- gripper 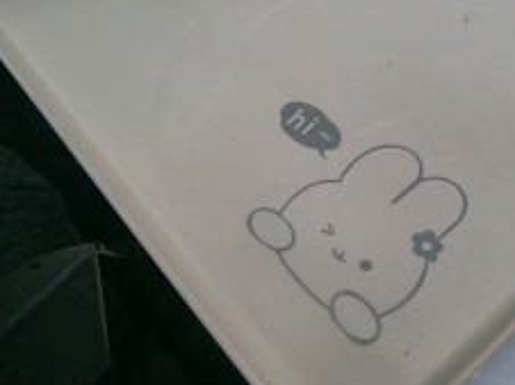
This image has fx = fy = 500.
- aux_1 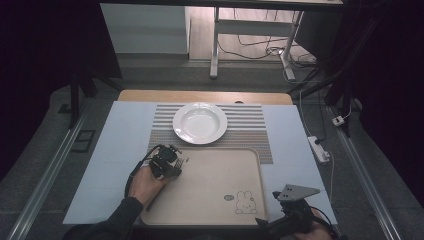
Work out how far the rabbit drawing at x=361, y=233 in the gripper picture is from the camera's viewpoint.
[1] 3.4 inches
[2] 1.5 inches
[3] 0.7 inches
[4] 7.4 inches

[4] 7.4 inches

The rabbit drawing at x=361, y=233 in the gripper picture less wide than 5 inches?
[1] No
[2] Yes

[2] Yes

